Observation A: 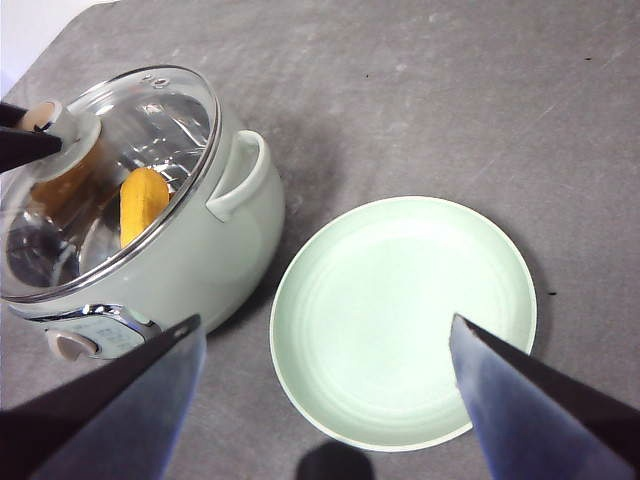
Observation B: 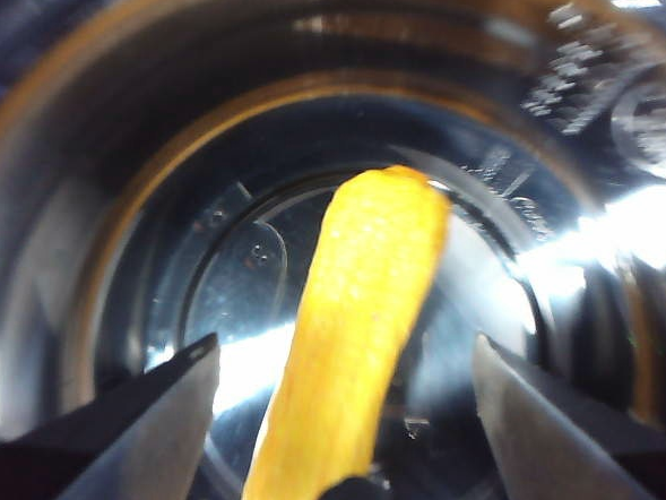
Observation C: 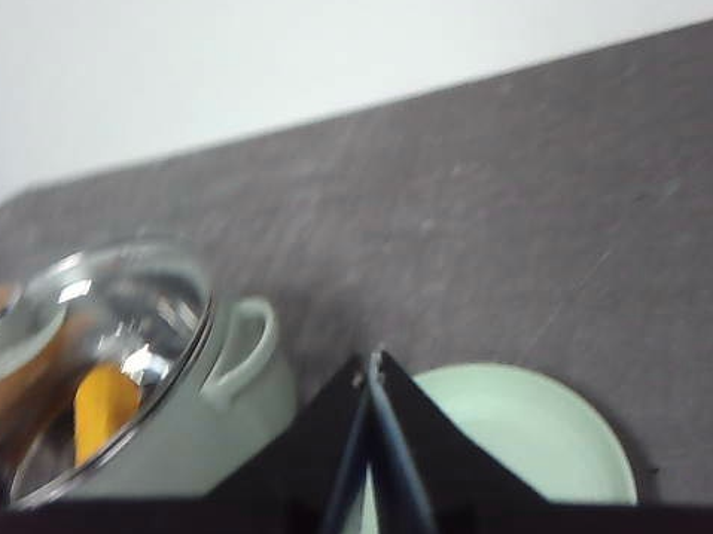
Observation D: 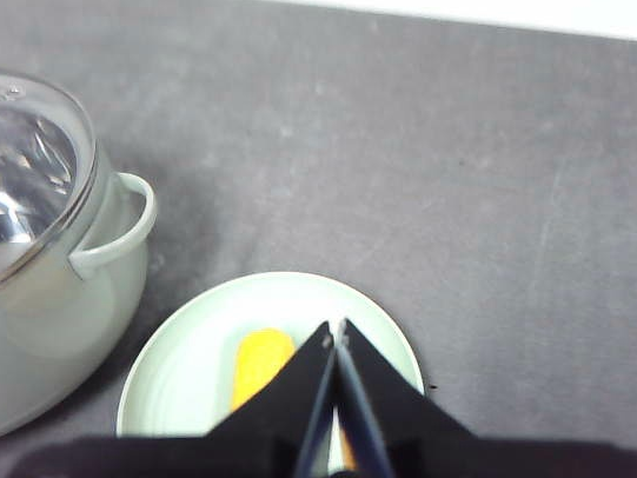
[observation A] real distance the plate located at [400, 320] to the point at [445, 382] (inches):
2
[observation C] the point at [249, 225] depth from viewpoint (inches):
30
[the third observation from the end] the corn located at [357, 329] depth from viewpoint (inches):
5
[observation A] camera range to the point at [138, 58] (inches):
31
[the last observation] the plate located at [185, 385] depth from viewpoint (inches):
15
